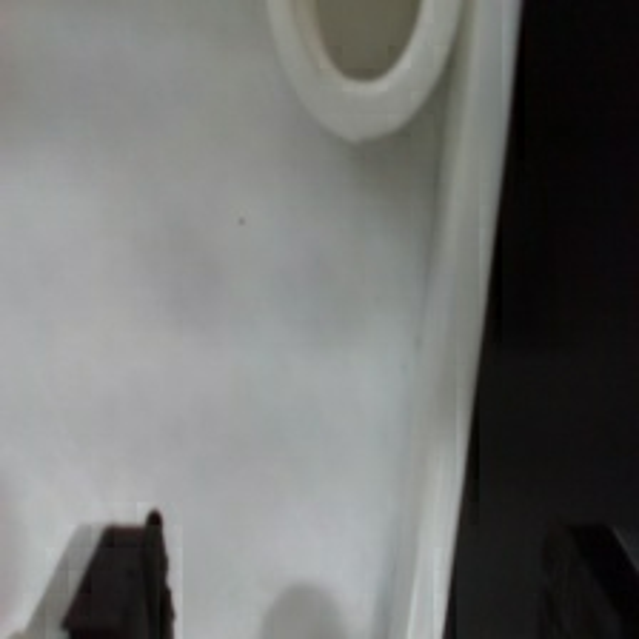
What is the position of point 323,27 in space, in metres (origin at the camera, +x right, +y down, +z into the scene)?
(0.000, -0.038, 0.107)

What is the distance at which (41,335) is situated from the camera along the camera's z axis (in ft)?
0.416

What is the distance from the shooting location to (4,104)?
119 mm

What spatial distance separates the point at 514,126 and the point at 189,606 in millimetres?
115

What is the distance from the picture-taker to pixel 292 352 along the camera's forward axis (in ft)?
0.393

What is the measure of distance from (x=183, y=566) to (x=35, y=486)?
0.046 meters

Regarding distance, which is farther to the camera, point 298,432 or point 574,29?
point 298,432

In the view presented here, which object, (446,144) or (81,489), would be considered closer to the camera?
(446,144)

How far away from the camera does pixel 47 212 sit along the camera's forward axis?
12.2 cm

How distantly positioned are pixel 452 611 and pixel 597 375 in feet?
0.170

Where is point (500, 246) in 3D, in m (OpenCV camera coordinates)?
(0.043, -0.009, 0.111)

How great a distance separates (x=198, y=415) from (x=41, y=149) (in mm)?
57

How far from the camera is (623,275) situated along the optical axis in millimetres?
109

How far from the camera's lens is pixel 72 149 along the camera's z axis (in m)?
0.118

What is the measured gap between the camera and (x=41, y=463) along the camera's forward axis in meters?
0.132

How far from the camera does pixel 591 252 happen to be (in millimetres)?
109

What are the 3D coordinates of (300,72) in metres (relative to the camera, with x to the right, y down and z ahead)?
(-0.005, -0.032, 0.105)

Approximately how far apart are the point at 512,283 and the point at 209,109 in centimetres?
7.9

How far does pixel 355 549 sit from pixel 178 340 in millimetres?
58

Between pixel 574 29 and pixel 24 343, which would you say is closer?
pixel 574 29

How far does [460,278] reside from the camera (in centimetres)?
11.2
